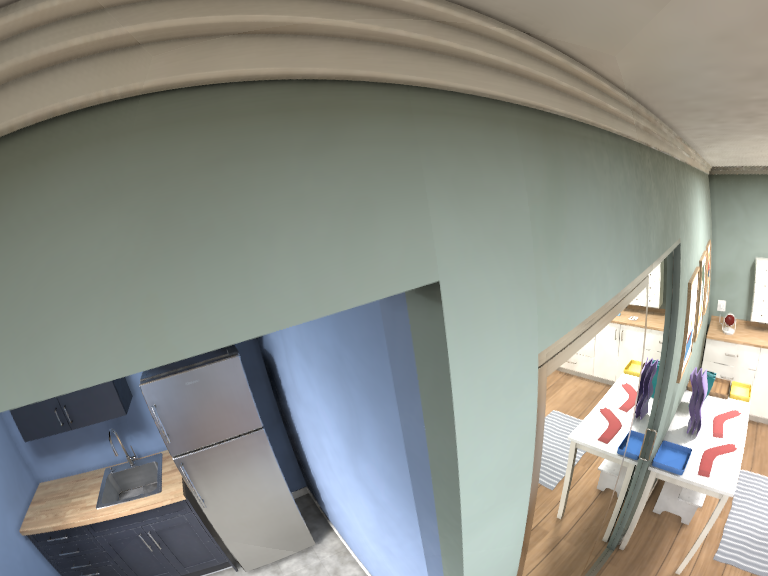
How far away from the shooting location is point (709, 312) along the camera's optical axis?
244.8 cm

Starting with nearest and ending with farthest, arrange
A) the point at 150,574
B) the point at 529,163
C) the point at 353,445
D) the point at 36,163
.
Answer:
the point at 36,163 < the point at 529,163 < the point at 353,445 < the point at 150,574

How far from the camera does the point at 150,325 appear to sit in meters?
0.190

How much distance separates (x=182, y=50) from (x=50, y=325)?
8.02 inches

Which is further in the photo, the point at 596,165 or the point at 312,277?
the point at 596,165

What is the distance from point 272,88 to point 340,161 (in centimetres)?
7.9

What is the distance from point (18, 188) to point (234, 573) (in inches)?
113.49

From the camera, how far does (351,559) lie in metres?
1.921

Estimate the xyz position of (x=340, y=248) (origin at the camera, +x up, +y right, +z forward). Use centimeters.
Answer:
(3.0, -3.3, 26.0)

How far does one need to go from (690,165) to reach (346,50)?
2.097 m

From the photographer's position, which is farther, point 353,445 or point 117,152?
point 353,445

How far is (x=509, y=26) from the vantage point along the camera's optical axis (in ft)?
0.891

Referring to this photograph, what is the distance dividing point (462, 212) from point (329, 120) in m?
0.155

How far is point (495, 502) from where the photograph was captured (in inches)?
16.65

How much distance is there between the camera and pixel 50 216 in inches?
5.65

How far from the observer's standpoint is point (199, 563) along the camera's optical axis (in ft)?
5.358

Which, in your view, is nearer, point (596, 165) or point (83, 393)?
point (596, 165)

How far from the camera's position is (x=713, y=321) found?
94.07 inches

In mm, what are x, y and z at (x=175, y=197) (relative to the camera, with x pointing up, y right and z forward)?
(60, -137, 192)

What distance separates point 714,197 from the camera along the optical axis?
2.170m

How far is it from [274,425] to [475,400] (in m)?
2.542

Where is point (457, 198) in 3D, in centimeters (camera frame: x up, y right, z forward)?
(8.7, 7.1, 31.9)

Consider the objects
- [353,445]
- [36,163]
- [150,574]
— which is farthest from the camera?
[150,574]
